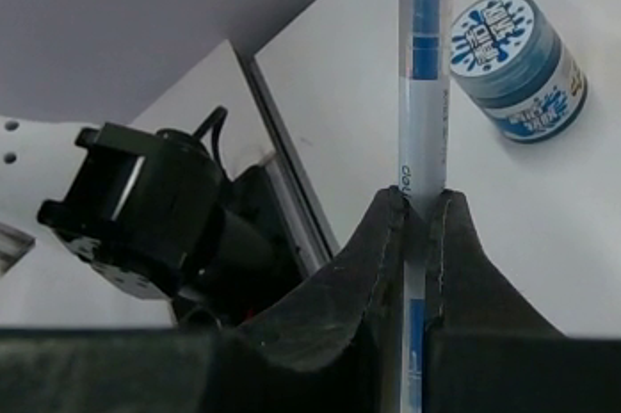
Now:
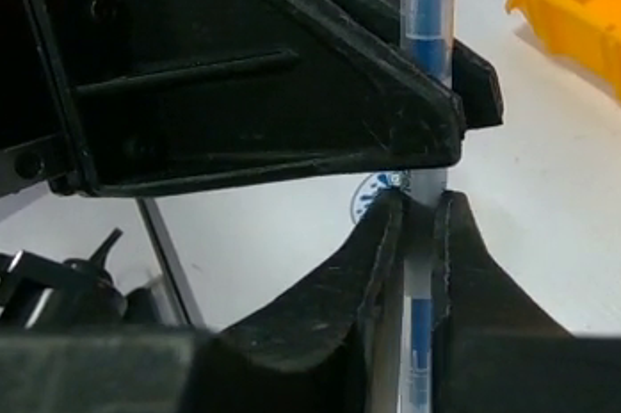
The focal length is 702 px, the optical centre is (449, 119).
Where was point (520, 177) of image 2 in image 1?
out of view
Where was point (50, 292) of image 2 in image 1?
[143, 161]
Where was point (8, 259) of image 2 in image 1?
[93, 131]
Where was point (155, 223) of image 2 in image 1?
[266, 102]
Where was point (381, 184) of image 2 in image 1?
[474, 21]
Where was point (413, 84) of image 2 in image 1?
out of view
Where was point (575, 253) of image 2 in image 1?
out of view
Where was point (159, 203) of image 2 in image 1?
[269, 83]
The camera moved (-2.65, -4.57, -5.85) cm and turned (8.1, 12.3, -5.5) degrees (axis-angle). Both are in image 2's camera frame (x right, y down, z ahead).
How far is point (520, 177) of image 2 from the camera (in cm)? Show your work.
Same point in image 1: out of view, so can't triangulate
Depth by eye ≈ 52.9 cm
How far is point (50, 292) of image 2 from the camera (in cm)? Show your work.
Same point in image 1: (143, 161)
Lens distortion: small
Without the rotation = (143, 161) rotated by (-8.1, -12.3, 5.5) degrees = (-74, 232)
Shift in x = -74 - 50 = -124 px
Pixels from centre = -74 - 449 = -523 px
Depth = (focal length × move right - pixels from centre × move ahead) / shift = (702 × (-2.65) - (-523) × (-5.85)) / (-124) = (-1860.3 - 3059.55) / (-124) = -4919.85 / (-124) = 39.7 cm
